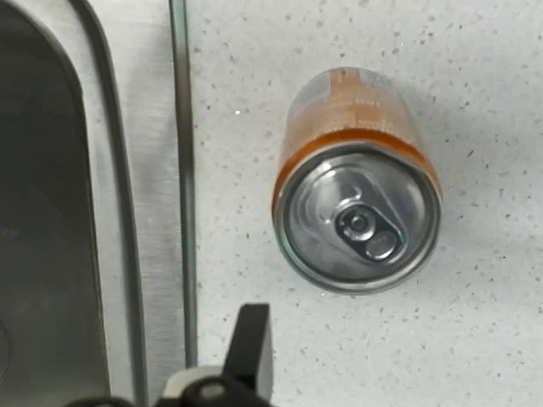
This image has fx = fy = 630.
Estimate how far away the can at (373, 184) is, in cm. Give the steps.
Physical size ≈ 5.2 cm
Edges: (278, 167), (441, 197)
Apparent size = √((441 − 278)² + (197 − 167)²) = 166 px
Depth = focal length × physical size / apparent size = 630 × 5.2 / 166 = 19.7 cm
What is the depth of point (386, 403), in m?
0.372
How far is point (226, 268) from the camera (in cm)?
32.8
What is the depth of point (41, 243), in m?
0.464
